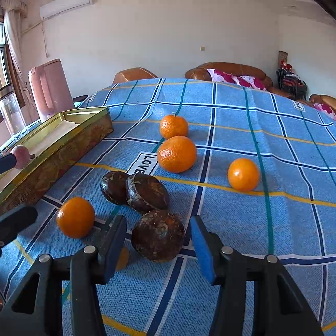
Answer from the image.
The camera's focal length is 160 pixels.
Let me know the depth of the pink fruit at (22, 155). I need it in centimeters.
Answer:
20.2 cm
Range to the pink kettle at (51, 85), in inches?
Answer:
13.3 in
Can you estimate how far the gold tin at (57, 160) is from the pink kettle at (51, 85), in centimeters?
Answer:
34.3 cm
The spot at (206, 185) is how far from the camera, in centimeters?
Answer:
17.2 cm
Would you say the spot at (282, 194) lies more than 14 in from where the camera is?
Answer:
No
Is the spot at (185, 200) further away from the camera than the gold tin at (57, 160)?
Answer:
No
